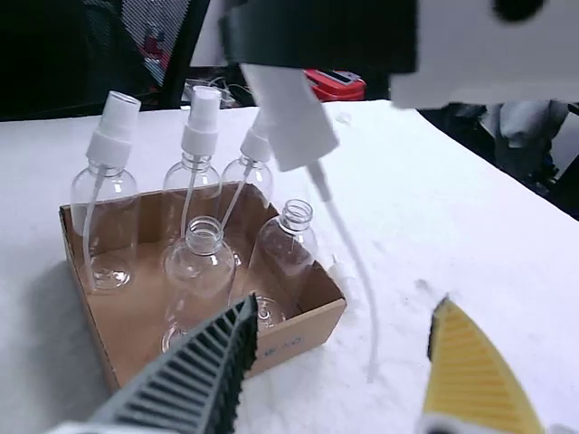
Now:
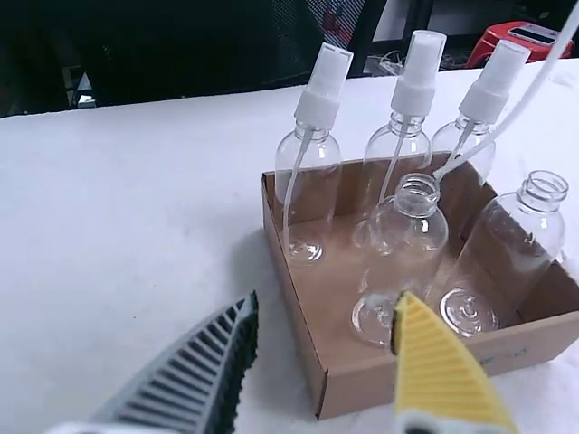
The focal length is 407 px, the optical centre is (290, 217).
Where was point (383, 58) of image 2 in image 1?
[210, 82]
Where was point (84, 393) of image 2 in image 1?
out of view
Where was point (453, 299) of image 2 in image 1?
hidden
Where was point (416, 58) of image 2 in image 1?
[198, 107]
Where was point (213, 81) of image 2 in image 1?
[9, 101]
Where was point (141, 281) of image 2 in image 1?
out of view
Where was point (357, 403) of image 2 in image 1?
hidden
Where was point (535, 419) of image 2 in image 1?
[311, 394]
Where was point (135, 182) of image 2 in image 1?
out of view
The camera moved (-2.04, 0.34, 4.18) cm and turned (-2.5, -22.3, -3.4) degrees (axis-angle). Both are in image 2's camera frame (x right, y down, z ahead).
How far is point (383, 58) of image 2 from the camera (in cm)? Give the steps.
Match in image 1: (210, 82)
Lens distortion: small
Without the rotation = (210, 82) rotated by (2.5, 22.3, 3.4) degrees = (379, 61)
Disparity in x = 379 − 383 = -4 px, too small to triangulate
Depth by eye ≈ 232.1 cm
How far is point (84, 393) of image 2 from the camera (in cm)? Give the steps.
Match in image 1: out of view, so can't triangulate
Depth by eye ≈ 24.1 cm
